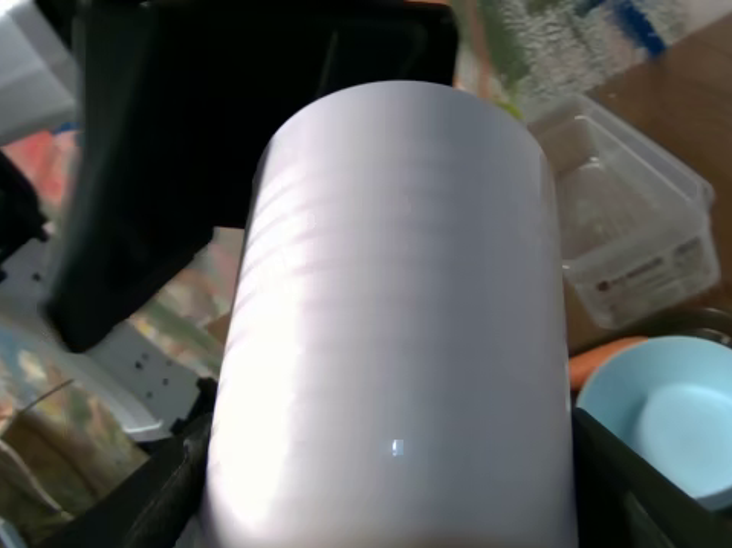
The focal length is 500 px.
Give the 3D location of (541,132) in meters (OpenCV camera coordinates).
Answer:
(0.235, -0.189, 0.644)

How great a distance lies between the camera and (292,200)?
9.1 cm

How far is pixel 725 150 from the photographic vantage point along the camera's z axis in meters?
0.51

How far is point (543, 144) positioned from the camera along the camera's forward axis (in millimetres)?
650

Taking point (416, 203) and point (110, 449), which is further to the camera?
point (110, 449)

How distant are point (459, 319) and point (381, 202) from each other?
23 mm

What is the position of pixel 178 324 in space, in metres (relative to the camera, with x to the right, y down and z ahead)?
(-0.434, 0.117, 1.185)

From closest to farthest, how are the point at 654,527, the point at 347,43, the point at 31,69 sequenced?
1. the point at 654,527
2. the point at 347,43
3. the point at 31,69

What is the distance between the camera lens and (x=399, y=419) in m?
0.07

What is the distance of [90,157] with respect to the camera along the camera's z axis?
9.8cm

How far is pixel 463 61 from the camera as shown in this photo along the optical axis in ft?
2.67

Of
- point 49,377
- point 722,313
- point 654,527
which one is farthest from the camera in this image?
point 49,377

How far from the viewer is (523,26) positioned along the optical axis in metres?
0.77

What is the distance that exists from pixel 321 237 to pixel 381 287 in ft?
0.05

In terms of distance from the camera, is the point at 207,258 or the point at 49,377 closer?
the point at 207,258

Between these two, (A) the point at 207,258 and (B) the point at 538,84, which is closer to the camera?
(B) the point at 538,84

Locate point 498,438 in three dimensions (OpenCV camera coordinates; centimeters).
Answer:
(1.9, 2.3, 6.9)

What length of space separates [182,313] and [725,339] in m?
1.09

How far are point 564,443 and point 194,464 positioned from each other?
0.06 m

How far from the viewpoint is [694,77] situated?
64.6cm

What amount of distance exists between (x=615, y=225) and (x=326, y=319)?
541 millimetres

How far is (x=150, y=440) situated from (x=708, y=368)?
1.508 feet

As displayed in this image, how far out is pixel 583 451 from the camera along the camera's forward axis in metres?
0.09
